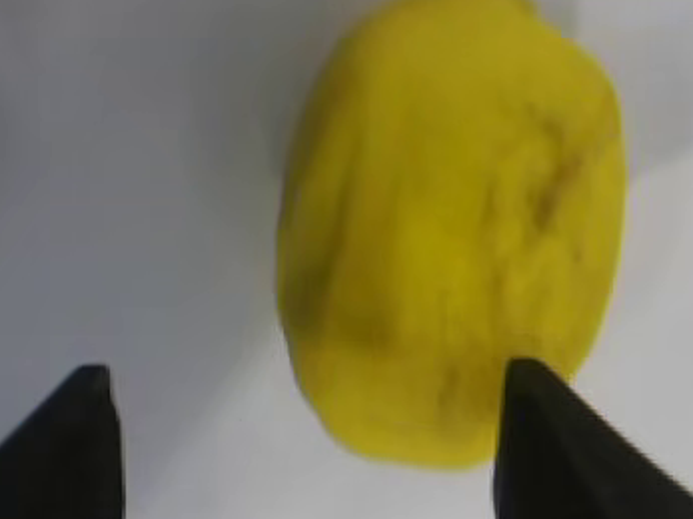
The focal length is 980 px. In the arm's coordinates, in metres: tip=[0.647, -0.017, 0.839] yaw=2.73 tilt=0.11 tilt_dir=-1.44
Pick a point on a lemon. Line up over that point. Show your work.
Lemon: pixel (450, 248)
Spot straight below the gripper: (303, 387)
Gap right in the picture: about 0.018 m
Gap up in the picture: about 0.022 m
Picture right, in the arm's axes = (cos(yaw), sin(yaw)) = (cos(2.73), sin(2.73)) = (-0.916, 0.400)
Picture up, in the arm's axes = (-sin(yaw), cos(yaw)) = (-0.400, -0.916)
Move = gap right * picture right + gap up * picture up = 0.018 * (-0.916, 0.400) + 0.022 * (-0.400, -0.916) = (-0.025, -0.013) m
Goal = tip + move = (0.647, -0.017) + (-0.025, -0.013) = (0.622, -0.030) m
Distance to move = sqrt((-0.025)^2 + (-0.013)^2) = 0.028 m
Lined up before moving (within 0.02 m)? 0.028 >= 0.02, so no
